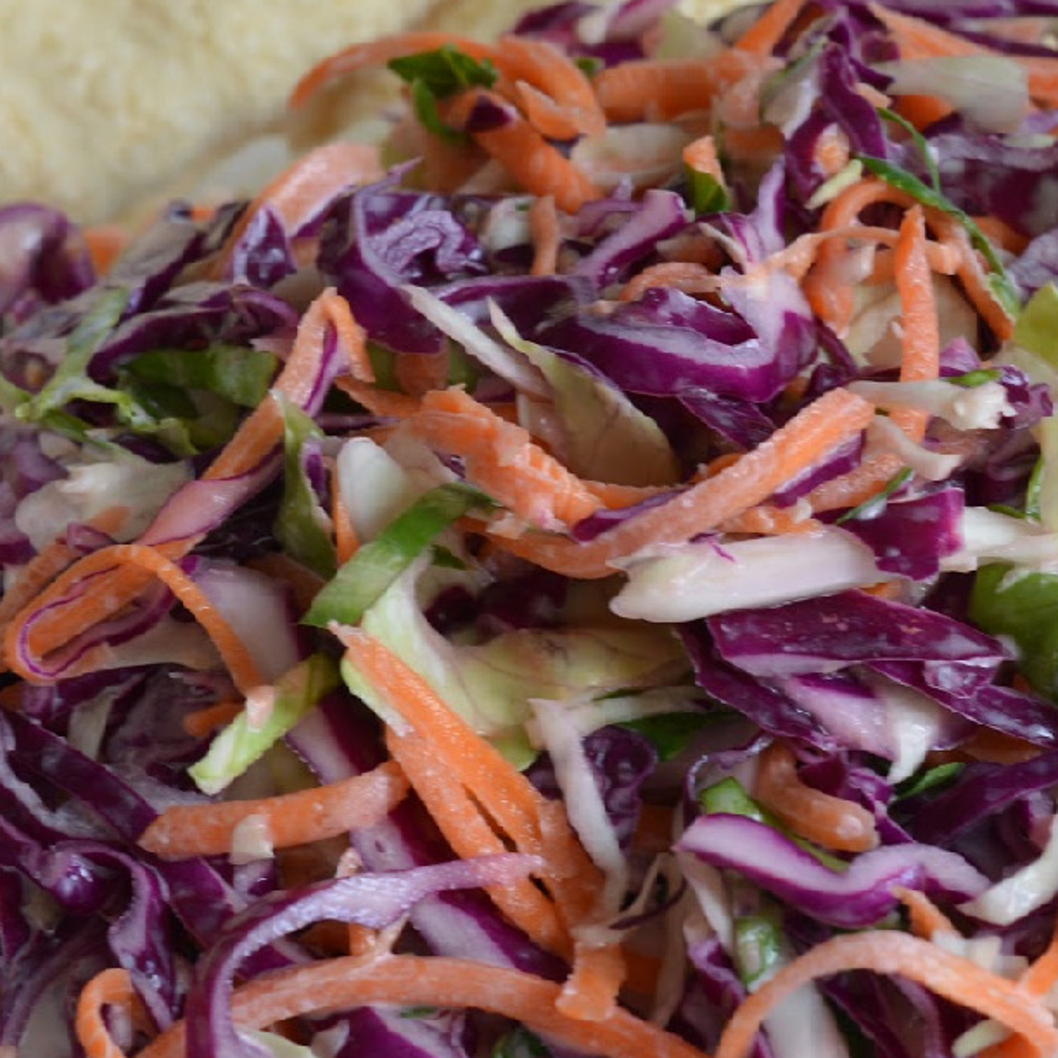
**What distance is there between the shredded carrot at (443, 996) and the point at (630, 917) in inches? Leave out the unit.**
0.8

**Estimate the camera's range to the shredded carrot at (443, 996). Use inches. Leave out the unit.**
16.8

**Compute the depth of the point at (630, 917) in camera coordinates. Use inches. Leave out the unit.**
17.1

